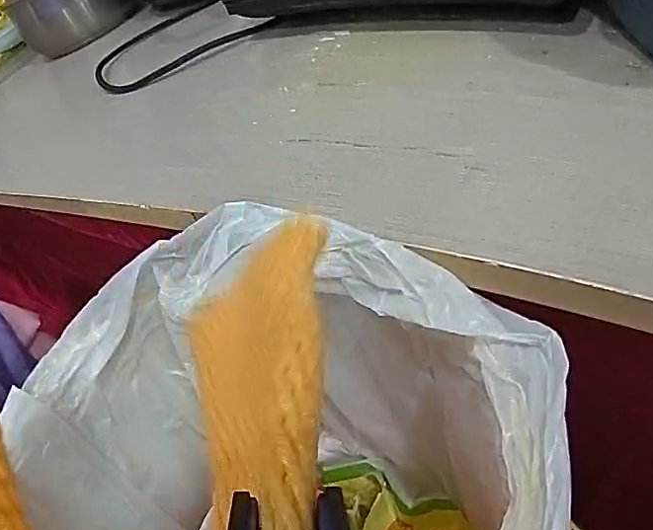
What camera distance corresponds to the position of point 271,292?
16.2 cm

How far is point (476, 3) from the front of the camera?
1.227 feet

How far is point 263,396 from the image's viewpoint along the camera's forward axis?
14.3 cm

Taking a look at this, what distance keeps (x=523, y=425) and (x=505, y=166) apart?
13.3 centimetres

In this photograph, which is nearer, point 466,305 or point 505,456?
point 505,456

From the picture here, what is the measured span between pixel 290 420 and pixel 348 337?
5.94 inches

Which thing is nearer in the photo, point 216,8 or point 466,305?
point 466,305

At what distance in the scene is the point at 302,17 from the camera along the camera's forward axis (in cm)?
49.8

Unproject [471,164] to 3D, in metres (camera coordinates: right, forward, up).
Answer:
(0.067, 0.278, 0.048)

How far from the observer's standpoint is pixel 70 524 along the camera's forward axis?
0.272 m

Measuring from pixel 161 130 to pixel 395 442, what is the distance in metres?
0.267

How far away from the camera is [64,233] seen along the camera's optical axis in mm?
673

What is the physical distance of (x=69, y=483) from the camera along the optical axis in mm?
277

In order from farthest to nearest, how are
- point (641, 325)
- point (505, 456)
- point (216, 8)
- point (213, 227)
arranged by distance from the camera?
point (216, 8), point (213, 227), point (641, 325), point (505, 456)

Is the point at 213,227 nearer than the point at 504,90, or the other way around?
the point at 213,227

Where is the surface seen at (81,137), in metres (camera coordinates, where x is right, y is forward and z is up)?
(-0.200, 0.476, 0.112)

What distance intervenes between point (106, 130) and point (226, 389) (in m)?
0.370

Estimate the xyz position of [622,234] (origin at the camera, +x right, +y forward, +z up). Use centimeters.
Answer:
(11.5, 21.8, 1.5)

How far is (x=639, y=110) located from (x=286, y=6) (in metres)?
0.283

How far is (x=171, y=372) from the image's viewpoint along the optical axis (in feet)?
1.027

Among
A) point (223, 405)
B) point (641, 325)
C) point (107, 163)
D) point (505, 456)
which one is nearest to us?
point (223, 405)

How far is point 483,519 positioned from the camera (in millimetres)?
284

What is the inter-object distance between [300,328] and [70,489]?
20.1 cm
